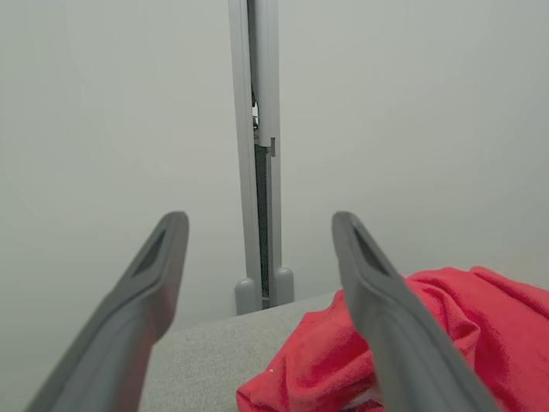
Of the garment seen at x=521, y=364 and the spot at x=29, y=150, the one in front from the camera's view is the garment seen at x=521, y=364.
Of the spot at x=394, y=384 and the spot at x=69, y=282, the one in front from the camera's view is the spot at x=394, y=384.
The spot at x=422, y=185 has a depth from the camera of 79.2 cm.
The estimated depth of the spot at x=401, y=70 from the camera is 69.7 cm.
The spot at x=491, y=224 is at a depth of 89.5 cm.
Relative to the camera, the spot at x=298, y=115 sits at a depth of 65.8 cm.
